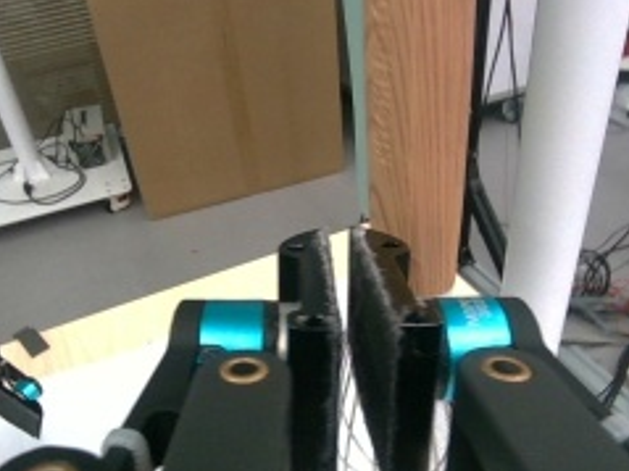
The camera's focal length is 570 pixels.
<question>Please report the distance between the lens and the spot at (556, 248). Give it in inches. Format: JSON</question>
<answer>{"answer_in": 6.2}</answer>
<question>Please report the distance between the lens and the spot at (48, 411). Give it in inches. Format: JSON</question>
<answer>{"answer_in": 19.5}</answer>
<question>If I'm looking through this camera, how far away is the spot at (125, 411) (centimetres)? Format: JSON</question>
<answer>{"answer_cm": 48.9}</answer>
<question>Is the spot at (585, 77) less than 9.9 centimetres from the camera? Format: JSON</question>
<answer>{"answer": false}</answer>
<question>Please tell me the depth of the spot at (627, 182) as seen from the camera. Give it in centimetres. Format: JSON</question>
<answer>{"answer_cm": 190.6}</answer>
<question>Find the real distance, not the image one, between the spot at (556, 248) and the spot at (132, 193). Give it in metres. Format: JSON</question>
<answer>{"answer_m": 2.060}</answer>
